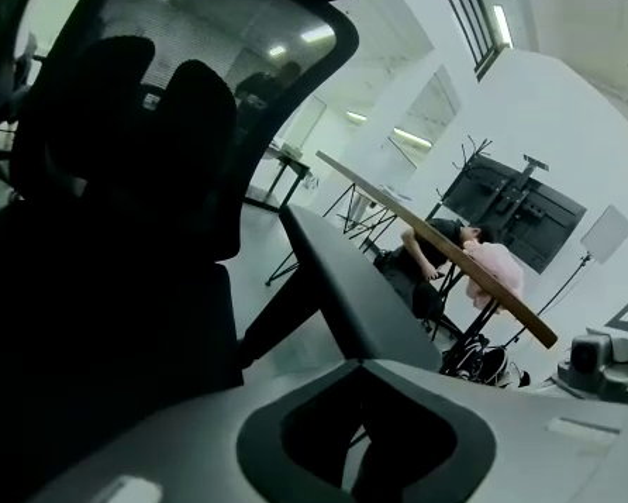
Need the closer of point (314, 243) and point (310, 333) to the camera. Point (314, 243)
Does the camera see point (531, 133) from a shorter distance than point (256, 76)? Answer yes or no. No
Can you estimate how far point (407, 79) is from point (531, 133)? 142.2 cm
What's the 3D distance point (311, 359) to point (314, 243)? 86.8 cm
